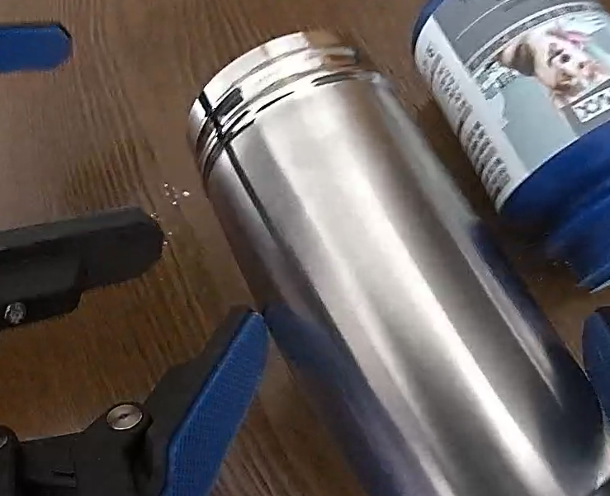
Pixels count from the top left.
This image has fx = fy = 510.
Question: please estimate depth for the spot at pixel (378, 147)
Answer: 112 millimeters

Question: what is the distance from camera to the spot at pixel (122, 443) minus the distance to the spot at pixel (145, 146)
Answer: -116 millimeters

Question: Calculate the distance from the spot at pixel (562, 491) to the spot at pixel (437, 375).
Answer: 36 millimeters

